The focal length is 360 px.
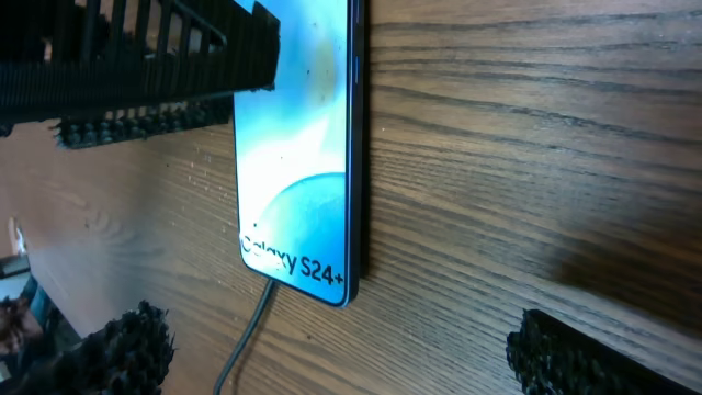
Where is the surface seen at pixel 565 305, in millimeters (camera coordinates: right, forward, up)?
(68, 110, -34)

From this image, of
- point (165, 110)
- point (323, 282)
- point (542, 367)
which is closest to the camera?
point (542, 367)

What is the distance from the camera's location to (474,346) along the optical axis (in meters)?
0.132

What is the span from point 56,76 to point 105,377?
0.064 metres

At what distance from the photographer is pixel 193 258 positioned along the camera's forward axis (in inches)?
10.15

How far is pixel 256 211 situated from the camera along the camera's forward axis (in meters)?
0.176

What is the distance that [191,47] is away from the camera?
94 mm

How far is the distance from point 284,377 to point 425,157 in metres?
0.164

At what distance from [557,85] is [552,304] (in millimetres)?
67

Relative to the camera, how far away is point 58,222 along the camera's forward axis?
0.493 metres

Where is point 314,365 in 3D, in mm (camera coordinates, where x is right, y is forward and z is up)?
(-18, 194, -93)

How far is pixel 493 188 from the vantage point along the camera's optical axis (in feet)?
0.383

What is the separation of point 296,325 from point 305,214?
0.253 ft

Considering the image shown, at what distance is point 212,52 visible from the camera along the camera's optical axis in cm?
9.6

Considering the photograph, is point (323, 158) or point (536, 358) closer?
point (536, 358)

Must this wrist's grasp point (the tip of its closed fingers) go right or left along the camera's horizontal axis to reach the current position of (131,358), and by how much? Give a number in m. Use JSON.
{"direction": "left", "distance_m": 0.047}

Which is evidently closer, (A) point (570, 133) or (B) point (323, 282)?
(A) point (570, 133)

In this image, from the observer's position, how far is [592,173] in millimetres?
99

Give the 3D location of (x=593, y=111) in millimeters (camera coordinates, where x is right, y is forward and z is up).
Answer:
(67, 96, 23)

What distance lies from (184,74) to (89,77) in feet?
0.068

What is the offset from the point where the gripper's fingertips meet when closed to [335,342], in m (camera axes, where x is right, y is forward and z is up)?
(-0.006, 0.085, -0.039)

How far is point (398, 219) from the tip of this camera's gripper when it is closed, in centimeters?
5.7

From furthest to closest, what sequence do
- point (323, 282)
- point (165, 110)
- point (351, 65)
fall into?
point (165, 110) > point (323, 282) > point (351, 65)

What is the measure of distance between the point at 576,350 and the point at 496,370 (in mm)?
65

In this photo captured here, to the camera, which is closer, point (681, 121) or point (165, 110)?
point (681, 121)

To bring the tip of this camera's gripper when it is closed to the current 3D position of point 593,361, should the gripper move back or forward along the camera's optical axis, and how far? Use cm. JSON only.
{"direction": "back", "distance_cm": 2.7}

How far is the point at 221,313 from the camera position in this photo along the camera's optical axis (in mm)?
248
